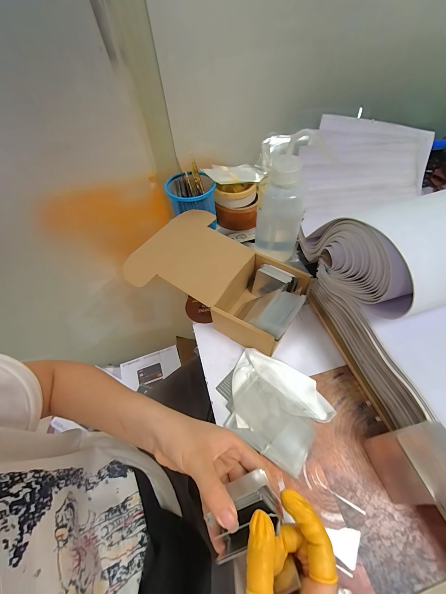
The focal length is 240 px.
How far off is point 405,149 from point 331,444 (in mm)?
534

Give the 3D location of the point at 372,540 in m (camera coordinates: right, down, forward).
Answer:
(0.144, 0.235, 0.236)

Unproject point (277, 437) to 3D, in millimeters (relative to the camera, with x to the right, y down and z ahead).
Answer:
(63, 161, 281)

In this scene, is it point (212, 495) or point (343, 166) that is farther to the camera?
point (343, 166)

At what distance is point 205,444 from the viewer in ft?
0.796

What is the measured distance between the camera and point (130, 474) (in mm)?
344

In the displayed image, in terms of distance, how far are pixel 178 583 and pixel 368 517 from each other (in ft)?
0.833

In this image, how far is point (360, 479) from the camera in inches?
10.37

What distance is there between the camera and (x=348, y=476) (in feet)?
0.869

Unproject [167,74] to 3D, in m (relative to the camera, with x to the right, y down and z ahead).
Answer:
(-0.114, -0.456, 0.501)

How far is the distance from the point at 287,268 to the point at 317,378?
16.2cm

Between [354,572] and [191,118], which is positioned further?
[191,118]

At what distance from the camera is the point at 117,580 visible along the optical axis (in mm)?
268

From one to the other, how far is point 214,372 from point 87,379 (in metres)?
0.173

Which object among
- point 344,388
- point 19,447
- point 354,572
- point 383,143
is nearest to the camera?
point 354,572

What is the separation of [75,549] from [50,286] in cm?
67.0

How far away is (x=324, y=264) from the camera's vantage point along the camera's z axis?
33.3cm

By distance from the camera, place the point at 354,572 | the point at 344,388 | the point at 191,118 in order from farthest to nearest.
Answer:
1. the point at 191,118
2. the point at 344,388
3. the point at 354,572

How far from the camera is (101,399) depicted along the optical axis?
306 millimetres

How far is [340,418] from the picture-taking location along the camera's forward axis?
29.9cm

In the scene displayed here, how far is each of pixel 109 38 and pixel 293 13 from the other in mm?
626

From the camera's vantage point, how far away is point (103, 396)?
12.05 inches

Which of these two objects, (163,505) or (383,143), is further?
(383,143)
